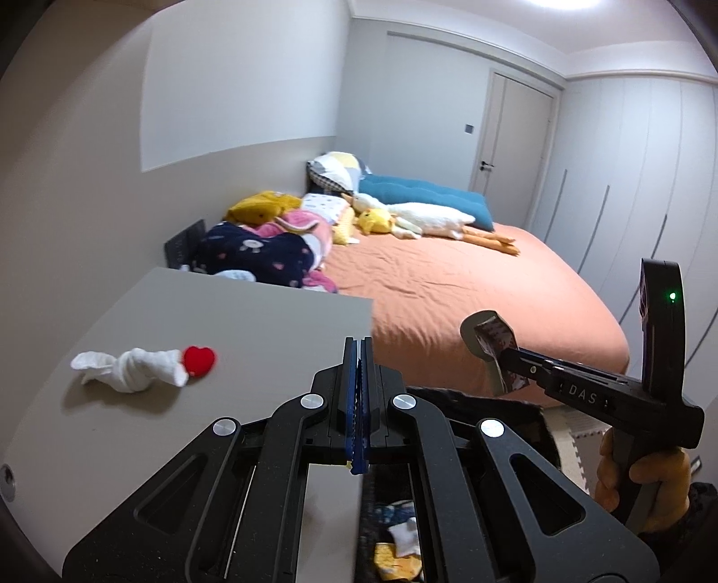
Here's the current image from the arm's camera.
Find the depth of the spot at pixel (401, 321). 93.1 centimeters
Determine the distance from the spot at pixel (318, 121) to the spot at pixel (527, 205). 262.0 centimeters
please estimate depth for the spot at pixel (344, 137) 262.7 centimeters
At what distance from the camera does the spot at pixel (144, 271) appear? 46.2 centimeters
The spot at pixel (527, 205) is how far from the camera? 287.0 centimeters
